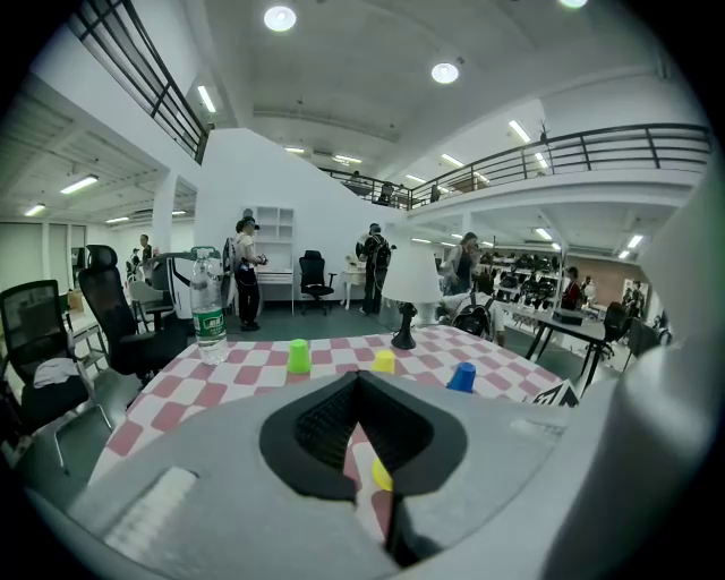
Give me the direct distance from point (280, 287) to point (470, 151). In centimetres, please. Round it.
Estimated: 766 cm.
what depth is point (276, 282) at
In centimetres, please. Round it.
I'd estimate 255 cm.
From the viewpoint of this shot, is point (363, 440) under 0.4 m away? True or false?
true
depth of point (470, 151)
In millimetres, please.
Around 4603 mm.
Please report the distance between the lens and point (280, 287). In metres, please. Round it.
Its depth is about 3.27 m.
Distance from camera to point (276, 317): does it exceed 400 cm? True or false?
false
